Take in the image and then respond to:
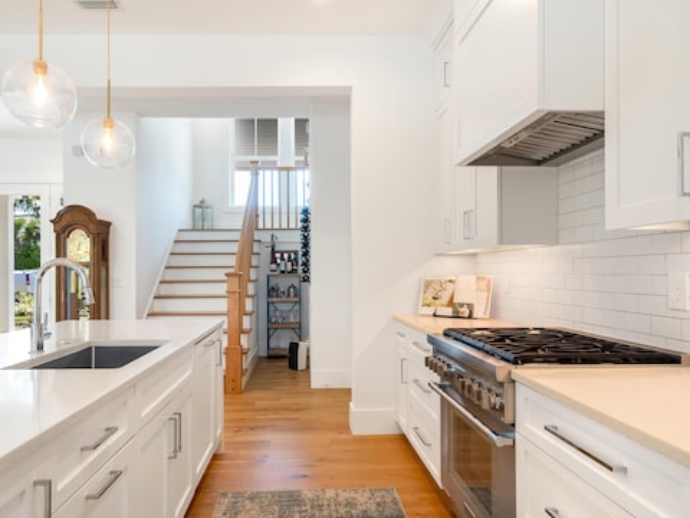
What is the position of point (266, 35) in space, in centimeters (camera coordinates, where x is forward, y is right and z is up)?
(376, -60, 169)

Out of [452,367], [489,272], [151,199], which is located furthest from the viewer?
[151,199]

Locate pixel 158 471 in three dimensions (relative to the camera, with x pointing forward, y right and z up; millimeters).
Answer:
(1903, -726, -825)

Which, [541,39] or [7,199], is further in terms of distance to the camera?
[7,199]

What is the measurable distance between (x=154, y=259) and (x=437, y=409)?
4.74 m

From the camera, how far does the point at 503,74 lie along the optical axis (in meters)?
2.12

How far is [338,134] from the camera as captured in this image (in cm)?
538

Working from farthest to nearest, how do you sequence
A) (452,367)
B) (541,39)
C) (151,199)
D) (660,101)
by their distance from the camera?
(151,199)
(452,367)
(541,39)
(660,101)

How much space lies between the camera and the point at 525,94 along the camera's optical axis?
1.93 m

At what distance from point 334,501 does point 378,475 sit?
17.5 inches

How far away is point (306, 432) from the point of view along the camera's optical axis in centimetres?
378

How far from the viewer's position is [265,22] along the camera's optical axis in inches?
140

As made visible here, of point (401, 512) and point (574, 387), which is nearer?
point (574, 387)

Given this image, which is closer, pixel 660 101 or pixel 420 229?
pixel 660 101

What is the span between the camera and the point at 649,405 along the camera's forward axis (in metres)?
1.30

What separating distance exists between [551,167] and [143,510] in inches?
98.1

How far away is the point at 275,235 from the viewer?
756cm

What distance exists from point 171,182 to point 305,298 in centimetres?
258

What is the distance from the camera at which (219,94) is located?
392 cm

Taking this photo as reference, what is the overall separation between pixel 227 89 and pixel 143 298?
304cm

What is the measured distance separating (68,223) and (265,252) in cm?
303

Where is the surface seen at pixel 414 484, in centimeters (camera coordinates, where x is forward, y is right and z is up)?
(295, 40, -131)

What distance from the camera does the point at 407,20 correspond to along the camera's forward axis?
3628 millimetres
